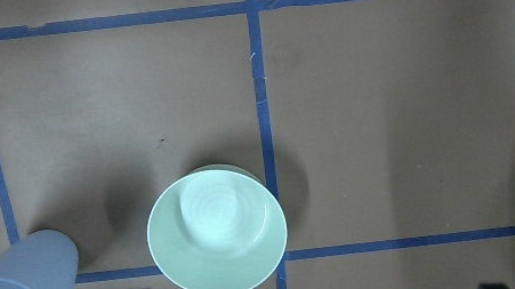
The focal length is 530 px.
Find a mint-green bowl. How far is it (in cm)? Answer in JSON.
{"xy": [216, 227], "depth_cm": 49.5}
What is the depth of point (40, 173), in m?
0.479
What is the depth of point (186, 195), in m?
0.486
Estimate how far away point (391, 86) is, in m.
0.468
